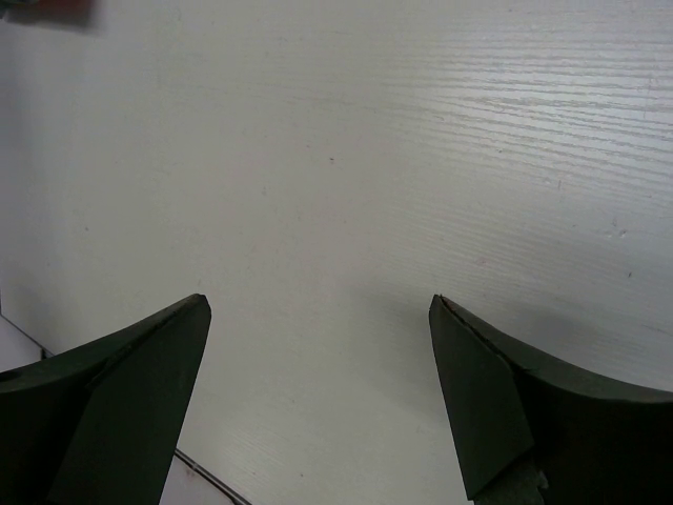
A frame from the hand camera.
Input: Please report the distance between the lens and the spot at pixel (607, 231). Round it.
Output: 22 centimetres
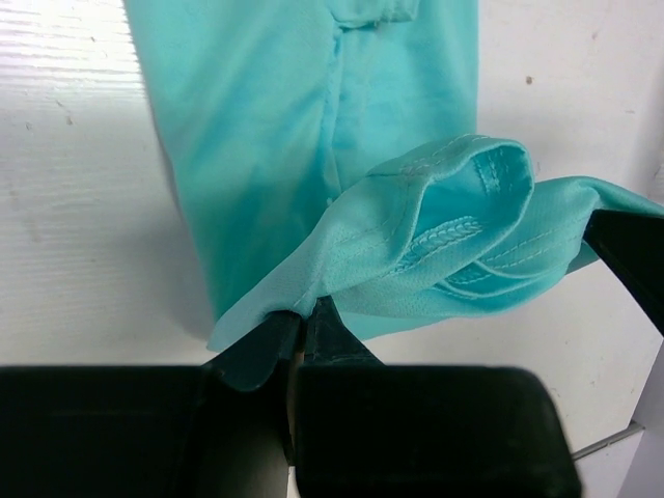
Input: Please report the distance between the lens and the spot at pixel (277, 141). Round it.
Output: 23 centimetres
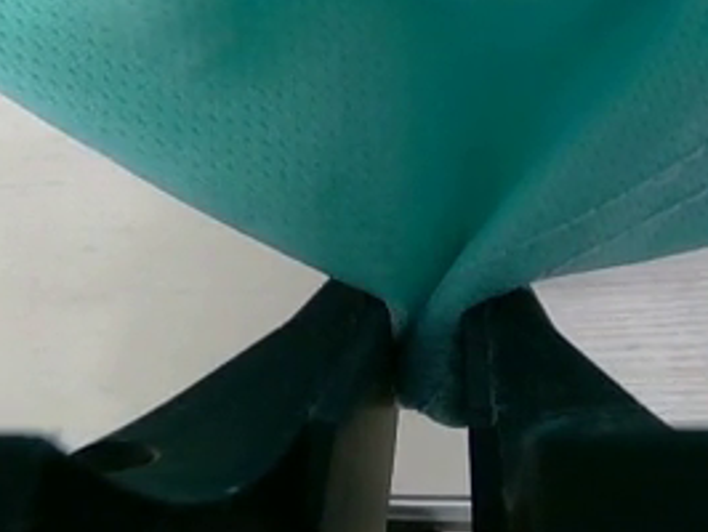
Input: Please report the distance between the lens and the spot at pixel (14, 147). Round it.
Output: 21 centimetres
